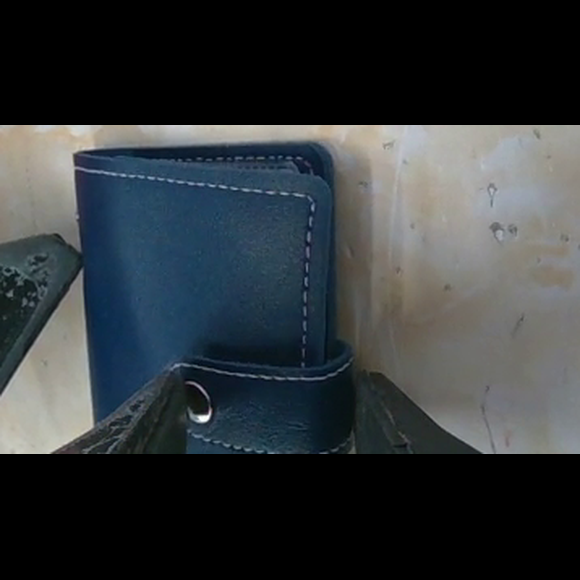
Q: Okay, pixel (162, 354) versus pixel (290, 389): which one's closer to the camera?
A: pixel (290, 389)
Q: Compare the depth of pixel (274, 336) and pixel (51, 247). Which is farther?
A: pixel (51, 247)
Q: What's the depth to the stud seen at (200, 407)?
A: about 153 millimeters
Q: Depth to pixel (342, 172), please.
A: about 144 millimeters
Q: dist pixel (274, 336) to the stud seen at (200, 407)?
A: about 24 millimeters
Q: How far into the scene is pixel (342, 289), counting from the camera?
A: about 151 millimeters
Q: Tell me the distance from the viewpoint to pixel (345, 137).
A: about 142 millimeters
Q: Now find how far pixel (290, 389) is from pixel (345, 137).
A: about 52 millimeters
